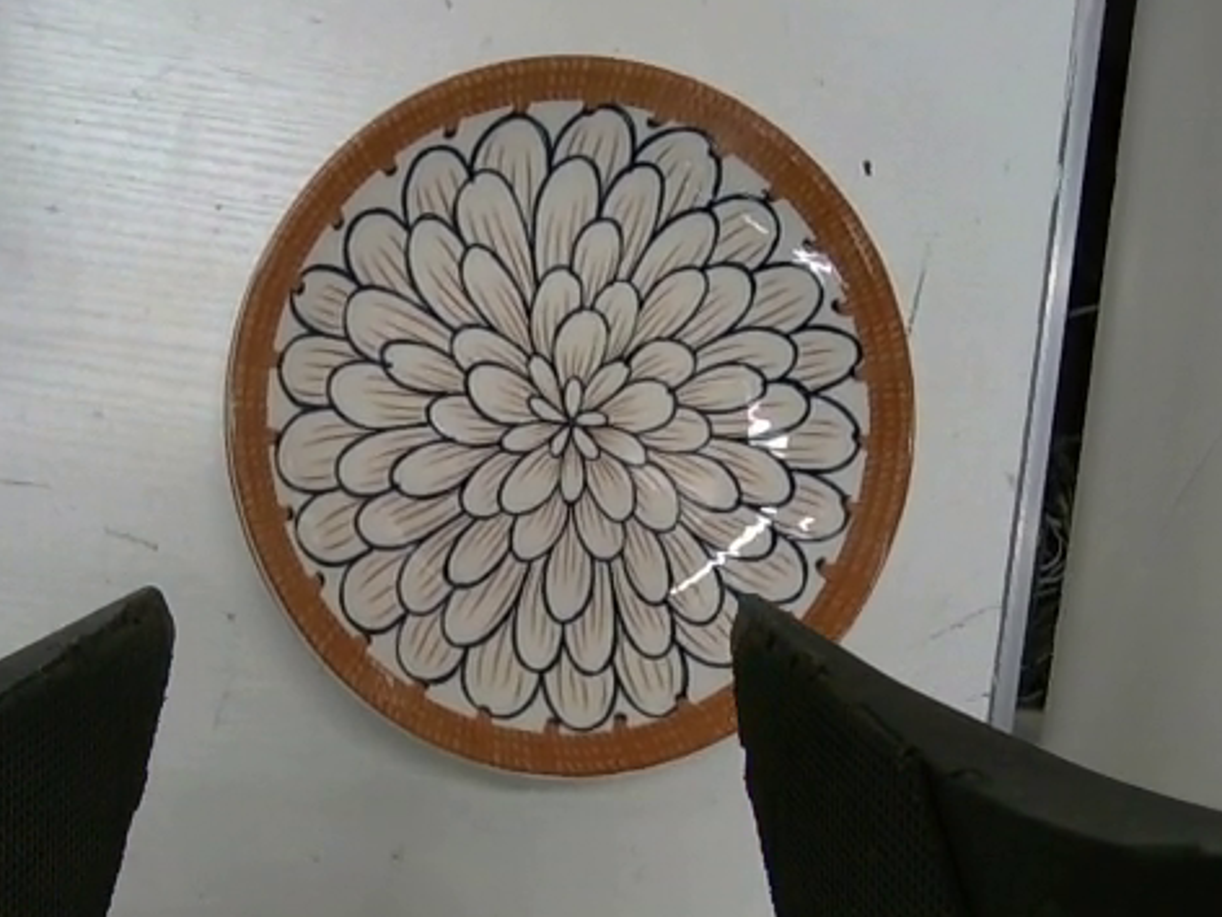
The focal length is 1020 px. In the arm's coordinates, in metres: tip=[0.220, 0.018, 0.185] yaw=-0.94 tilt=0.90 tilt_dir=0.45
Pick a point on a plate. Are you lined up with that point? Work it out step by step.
Plate: at (573, 387)
Where the gripper would land if lowered straight down: (353, 555)
Error right in the image ≈ 0.068 m
Error up in the image ≈ 0.051 m
Image right, in the arm's axes = (cos(yaw), sin(yaw)) = (cos(-0.94), sin(-0.94)) = (0.590, -0.808)
Image up, in the arm's axes = (-sin(yaw), cos(yaw)) = (0.808, 0.590)
Move = error right × image right + error up × image up = 0.068 × (0.590, -0.808) + 0.051 × (0.808, 0.590) = (0.081, -0.025) m
Goal = tip + move = (0.220, 0.018) + (0.081, -0.025) = (0.301, -0.007) m
Distance to move = √(0.081² + (-0.025)²) = 0.085 m
Lined up (within 0.02 m)? 0.085 ≥ 0.02, so no
